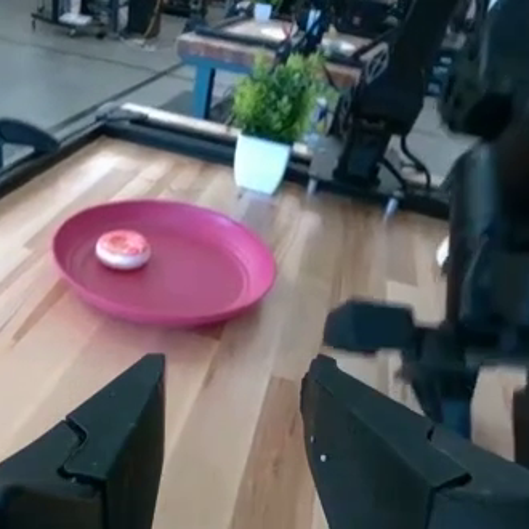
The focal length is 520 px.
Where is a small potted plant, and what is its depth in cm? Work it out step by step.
Position in the image: (279, 88)
Edge pixels: (271, 193), (279, 65)
Apparent size = √((279 - 271)² + (193 - 65)²) = 128 px
Actual size ≈ 15.3 cm
Depth = focal length · actual size / apparent size = 520 · 15.3 / 128 = 62.2 cm
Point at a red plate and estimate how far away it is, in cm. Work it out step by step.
Position in the image: (204, 279)
Edge pixels: (56, 263), (274, 263)
Apparent size = 274 - 56 = 218 px
Actual size ≈ 19.7 cm
Depth = focal length · actual size / apparent size = 520 · 19.7 / 218 = 47.0 cm
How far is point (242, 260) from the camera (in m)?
0.507
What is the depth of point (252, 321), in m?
0.439
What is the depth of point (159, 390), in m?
0.090
